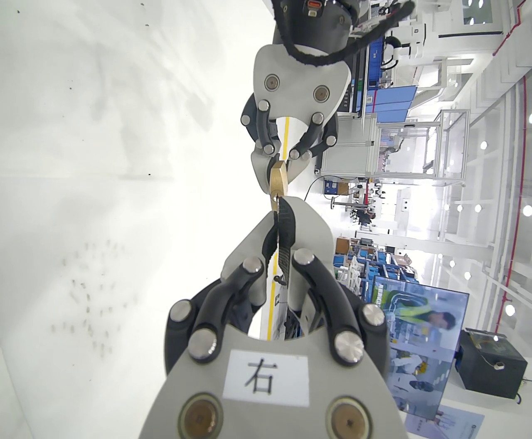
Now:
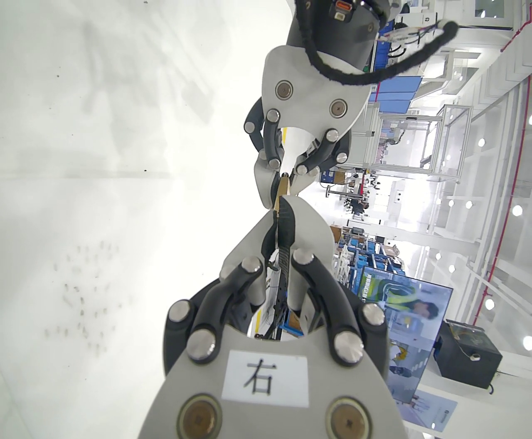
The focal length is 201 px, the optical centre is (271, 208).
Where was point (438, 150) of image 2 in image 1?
[440, 154]
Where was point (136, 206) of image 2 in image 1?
[141, 207]
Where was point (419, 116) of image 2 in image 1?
[417, 123]
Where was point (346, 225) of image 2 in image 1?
[354, 236]
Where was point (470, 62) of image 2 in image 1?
[464, 68]
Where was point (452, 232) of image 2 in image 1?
[464, 237]
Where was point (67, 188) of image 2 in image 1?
[77, 188]
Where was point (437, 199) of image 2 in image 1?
[445, 205]
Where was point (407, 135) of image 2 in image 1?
[408, 143]
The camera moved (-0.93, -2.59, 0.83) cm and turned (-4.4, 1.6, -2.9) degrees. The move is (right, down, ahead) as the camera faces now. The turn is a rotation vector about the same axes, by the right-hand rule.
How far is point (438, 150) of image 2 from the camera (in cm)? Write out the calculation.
In image 1: (440, 154)
Lens distortion: small
With the camera's turn undone = (440, 154) rotated by (4.4, -1.6, 2.9) degrees = (437, 147)
Parallax in y = 147 − 150 = -3 px, too small to triangulate
Depth ≈ 266.0 cm
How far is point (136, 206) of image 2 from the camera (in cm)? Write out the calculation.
In image 1: (141, 207)
Lens distortion: too large to triangulate
Depth ≈ 23.3 cm
